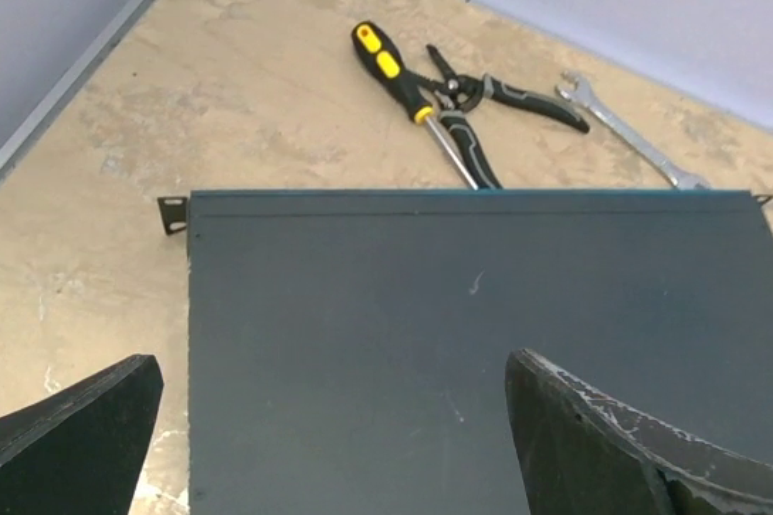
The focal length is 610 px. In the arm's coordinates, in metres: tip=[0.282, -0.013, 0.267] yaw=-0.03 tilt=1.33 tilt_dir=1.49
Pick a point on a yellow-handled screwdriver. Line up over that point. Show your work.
Yellow-handled screwdriver: pixel (379, 56)
Where the gripper would land: (276, 487)
Error right in the picture ≈ 0.062 m
Error up in the picture ≈ 0.341 m
Picture right, in the arm's axes = (cos(yaw), sin(yaw)) = (cos(-0.03), sin(-0.03)) = (1.000, -0.030)
Picture up, in the arm's axes = (-sin(yaw), cos(yaw)) = (0.030, 1.000)
Move = error right × picture right + error up × picture up = 0.062 × (1.000, -0.030) + 0.341 × (0.030, 1.000) = (0.072, 0.339) m
Target = tip + move = (0.282, -0.013) + (0.072, 0.339) = (0.354, 0.326) m
Length of the move = √(0.072² + 0.339²) = 0.347 m
Lined up before the move (within 0.02 m)? 0.347 ≥ 0.02, so no
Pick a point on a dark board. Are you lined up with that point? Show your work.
Dark board: pixel (370, 294)
Where the gripper would land: (276, 487)
Error right in the picture ≈ 0.051 m
Error up in the picture ≈ 0.119 m
Picture right, in the arm's axes = (cos(yaw), sin(yaw)) = (cos(-0.03), sin(-0.03)) = (1.000, -0.030)
Picture up, in the arm's axes = (-sin(yaw), cos(yaw)) = (0.030, 1.000)
Move = error right × picture right + error up × picture up = 0.051 × (1.000, -0.030) + 0.119 × (0.030, 1.000) = (0.055, 0.117) m
Target = tip + move = (0.282, -0.013) + (0.055, 0.117) = (0.337, 0.104) m
Length of the move = √(0.055² + 0.117²) = 0.129 m
Lined up (within 0.02 m)? 0.129 ≥ 0.02, so no
